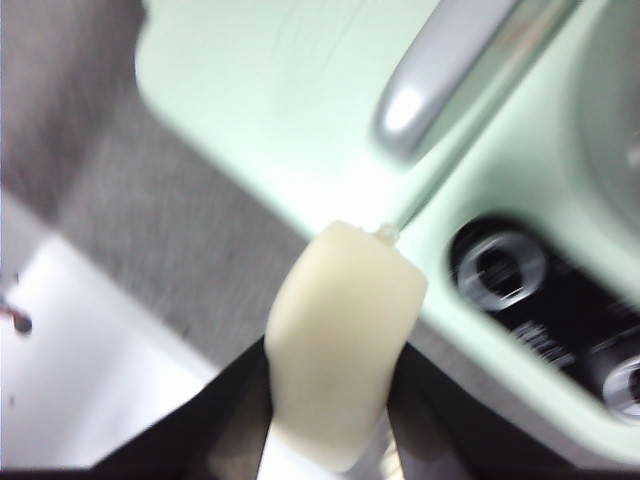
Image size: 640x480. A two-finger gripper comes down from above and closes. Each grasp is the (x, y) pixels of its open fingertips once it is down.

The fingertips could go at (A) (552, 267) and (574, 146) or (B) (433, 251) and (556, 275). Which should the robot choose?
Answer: B

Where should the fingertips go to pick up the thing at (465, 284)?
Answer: [[435, 290], [559, 233]]

